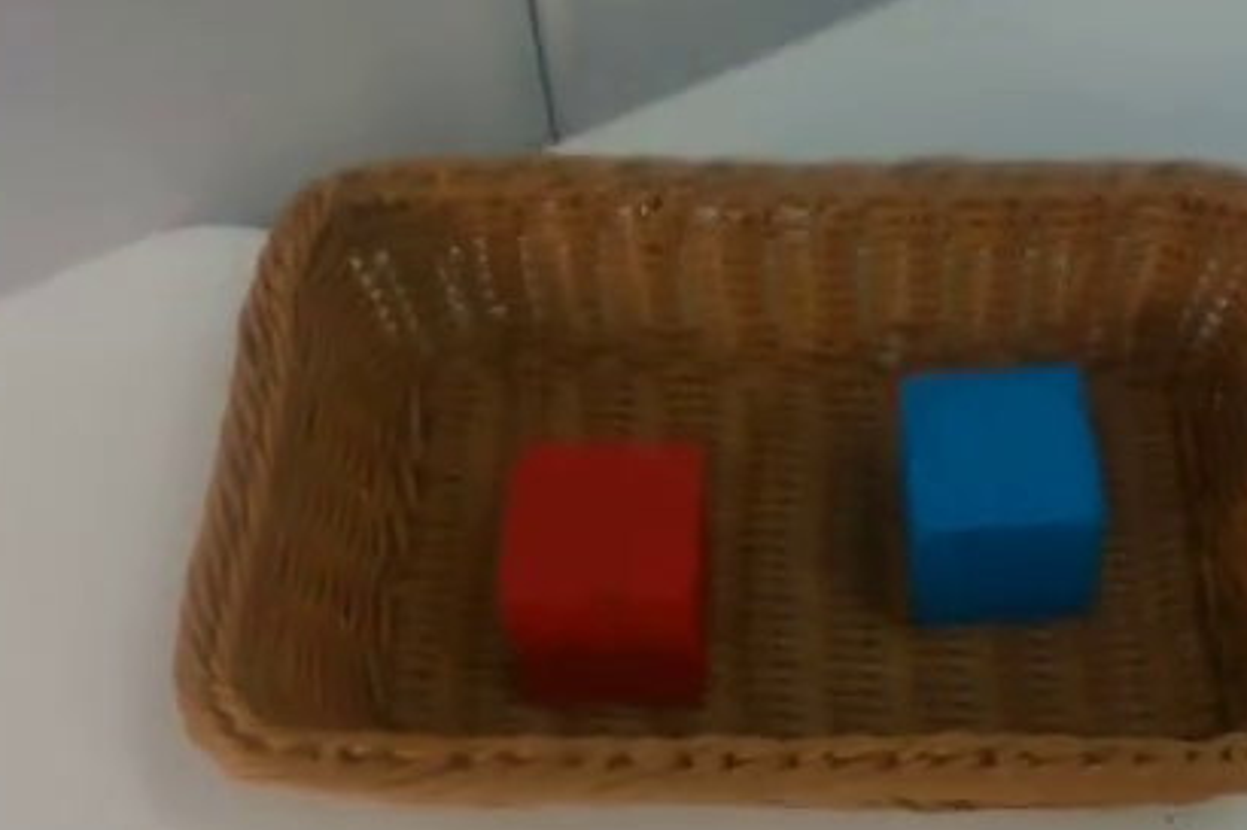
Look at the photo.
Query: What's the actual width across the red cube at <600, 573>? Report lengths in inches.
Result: 2.0
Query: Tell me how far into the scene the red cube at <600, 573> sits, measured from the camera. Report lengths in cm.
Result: 46.1
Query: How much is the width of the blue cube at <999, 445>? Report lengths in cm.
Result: 5.1
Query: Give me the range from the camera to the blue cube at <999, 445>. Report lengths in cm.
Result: 48.4
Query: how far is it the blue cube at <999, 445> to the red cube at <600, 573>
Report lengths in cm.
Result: 10.8
